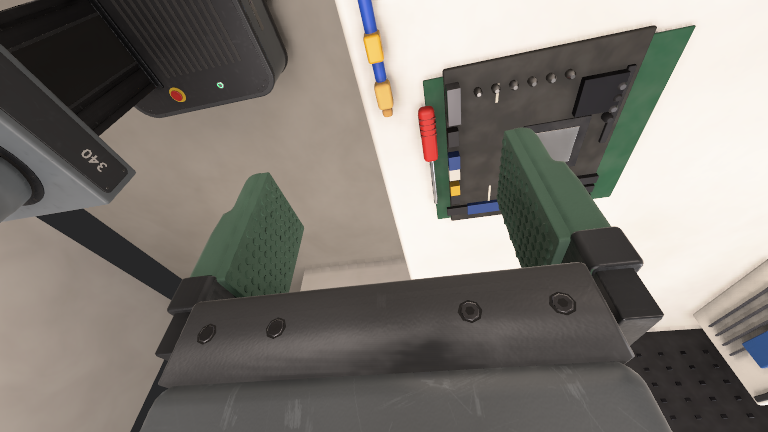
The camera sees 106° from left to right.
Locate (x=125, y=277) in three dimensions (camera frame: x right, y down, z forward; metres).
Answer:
(-1.953, 0.465, 2.219)

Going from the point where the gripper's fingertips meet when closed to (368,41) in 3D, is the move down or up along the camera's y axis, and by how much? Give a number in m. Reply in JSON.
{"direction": "up", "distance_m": 0.214}

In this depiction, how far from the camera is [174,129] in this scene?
4.329 ft

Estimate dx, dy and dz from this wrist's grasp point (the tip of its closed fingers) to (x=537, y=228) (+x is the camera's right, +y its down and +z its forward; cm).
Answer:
(4.4, 1.7, -4.2)

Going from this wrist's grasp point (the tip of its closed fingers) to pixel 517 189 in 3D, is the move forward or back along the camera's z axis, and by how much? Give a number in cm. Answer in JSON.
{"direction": "back", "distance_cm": 2.7}

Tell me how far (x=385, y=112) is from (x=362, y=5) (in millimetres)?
141

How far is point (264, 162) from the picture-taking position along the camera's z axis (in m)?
1.455

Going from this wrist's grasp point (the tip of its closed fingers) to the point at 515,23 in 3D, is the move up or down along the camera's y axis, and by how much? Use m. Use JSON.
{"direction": "up", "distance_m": 0.242}

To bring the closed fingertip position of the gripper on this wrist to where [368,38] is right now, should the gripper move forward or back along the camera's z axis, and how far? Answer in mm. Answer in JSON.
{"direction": "forward", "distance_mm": 249}

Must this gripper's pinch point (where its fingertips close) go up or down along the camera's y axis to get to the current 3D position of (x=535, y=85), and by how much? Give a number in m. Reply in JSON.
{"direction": "up", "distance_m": 0.177}

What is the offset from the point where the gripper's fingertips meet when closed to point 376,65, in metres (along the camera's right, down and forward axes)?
(-0.012, -0.199, 0.282)

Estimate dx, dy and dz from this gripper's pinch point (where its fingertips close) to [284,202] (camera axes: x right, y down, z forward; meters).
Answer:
(-0.047, 0.007, 0.003)

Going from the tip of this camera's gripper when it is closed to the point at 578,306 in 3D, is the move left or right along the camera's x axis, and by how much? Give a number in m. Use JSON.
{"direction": "right", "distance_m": 0.036}

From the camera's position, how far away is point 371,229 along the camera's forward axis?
6.032 feet

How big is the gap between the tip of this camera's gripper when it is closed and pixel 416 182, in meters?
0.473

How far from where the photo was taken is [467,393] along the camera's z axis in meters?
0.050

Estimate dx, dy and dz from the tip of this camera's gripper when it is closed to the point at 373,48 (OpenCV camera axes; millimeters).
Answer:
(-16, -208, 258)

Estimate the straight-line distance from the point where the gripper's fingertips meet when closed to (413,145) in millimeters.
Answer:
419
